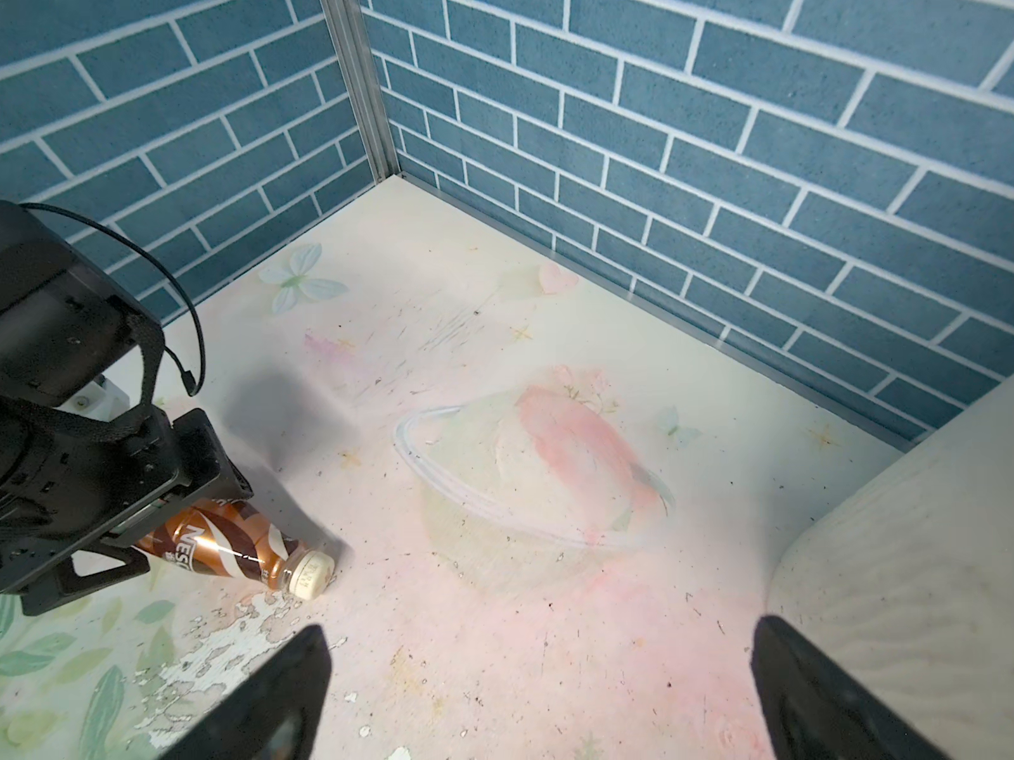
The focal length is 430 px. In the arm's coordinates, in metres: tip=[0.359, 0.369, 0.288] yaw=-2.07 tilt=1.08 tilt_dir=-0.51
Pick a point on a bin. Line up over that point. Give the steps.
Bin: pixel (970, 624)
Going straight down, the gripper lands at: (525, 693)
Offset right in the picture ≈ 0.187 m
Offset up in the picture ≈ 0.019 m
Picture right, in the arm's axes = (cos(yaw), sin(yaw)) = (cos(-2.07), sin(-2.07)) = (-0.479, -0.878)
Picture up, in the arm's axes = (-sin(yaw), cos(yaw)) = (0.878, -0.479)
Move = offset right × picture right + offset up × picture up = 0.187 × (-0.479, -0.878) + 0.019 × (0.878, -0.479) = (-0.073, -0.173) m
Goal = tip + move = (0.359, 0.369) + (-0.073, -0.173) = (0.286, 0.196) m
Distance to move = √((-0.073)² + (-0.173)²) = 0.188 m
Already lined up (within 0.02 m)? 0.188 ≥ 0.02, so no
